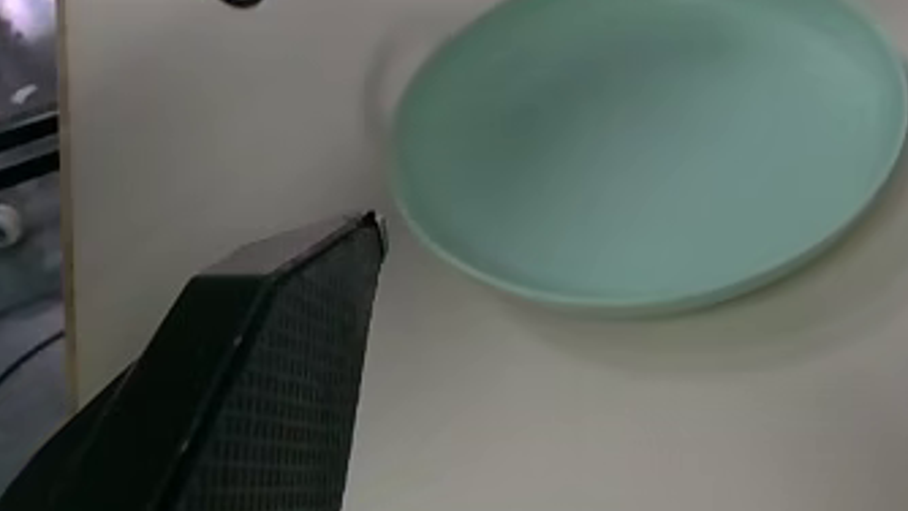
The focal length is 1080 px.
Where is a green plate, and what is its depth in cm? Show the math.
Pixel: (653, 129)
Opposite edges: (392, 133), (906, 133)
Span in the image = 906 - 392 = 514 px
Physical span ≈ 18.3 cm
Distance = focal length × physical span / span in the image = 1080 × 18.3 / 514 = 38.5 cm
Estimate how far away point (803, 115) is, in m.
0.393
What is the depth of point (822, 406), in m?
0.307
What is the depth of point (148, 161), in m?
0.434
